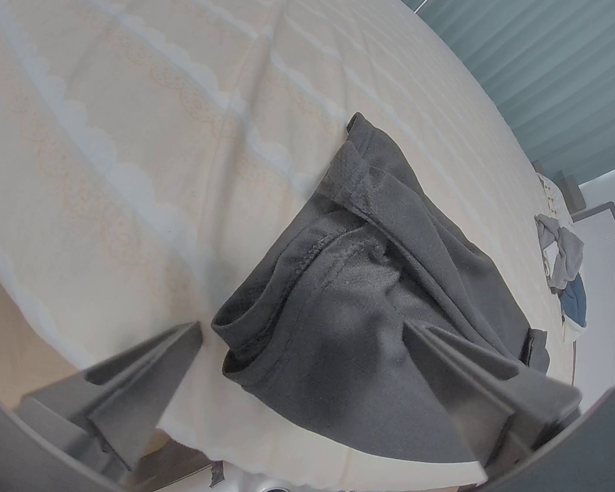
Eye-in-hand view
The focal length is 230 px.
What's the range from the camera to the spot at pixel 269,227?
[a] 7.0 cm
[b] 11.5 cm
b
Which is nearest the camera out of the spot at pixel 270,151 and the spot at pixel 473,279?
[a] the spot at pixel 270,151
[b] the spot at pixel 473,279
a
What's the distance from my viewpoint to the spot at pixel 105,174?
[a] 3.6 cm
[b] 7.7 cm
b
